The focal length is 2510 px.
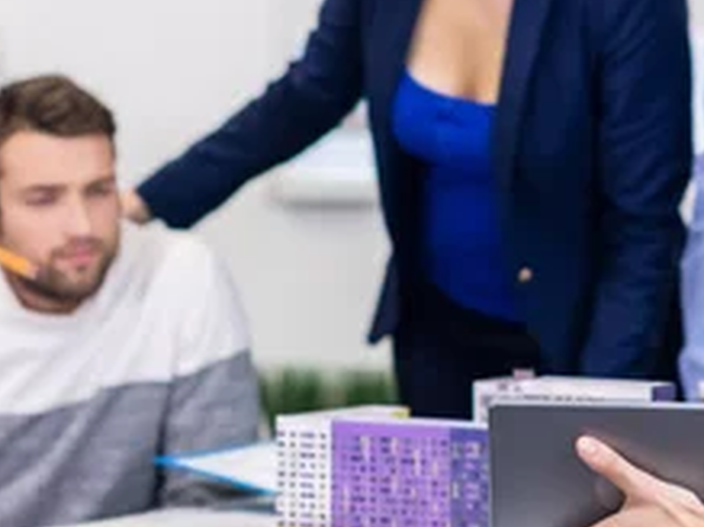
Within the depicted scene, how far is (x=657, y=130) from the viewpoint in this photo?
120 inches

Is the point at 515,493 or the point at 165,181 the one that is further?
the point at 165,181

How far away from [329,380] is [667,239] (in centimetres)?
205

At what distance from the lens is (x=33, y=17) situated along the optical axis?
5.42 metres

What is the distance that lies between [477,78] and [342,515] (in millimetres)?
810

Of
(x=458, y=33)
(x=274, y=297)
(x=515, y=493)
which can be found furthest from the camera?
(x=274, y=297)

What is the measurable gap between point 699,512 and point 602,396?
46 cm

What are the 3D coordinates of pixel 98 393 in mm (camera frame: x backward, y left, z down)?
(-3258, 325, 166)

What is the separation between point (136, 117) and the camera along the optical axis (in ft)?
17.4

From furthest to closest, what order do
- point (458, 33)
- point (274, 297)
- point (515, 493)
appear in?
1. point (274, 297)
2. point (458, 33)
3. point (515, 493)

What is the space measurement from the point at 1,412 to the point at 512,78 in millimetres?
796

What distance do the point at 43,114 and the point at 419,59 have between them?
0.51 m

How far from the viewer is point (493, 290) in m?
3.20

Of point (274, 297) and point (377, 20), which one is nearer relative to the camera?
point (377, 20)

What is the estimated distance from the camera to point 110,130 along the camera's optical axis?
3.35 m

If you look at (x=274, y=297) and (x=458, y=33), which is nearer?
(x=458, y=33)

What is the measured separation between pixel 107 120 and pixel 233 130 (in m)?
0.21

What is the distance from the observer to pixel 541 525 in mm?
2060

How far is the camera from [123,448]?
324cm

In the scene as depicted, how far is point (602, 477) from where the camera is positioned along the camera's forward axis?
201cm

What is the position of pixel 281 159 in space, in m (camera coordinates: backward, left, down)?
(-3.52, 0.10, -0.15)

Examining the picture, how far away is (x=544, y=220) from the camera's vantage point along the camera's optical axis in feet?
10.1

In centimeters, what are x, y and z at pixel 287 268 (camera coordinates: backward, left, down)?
(-512, 13, 1)
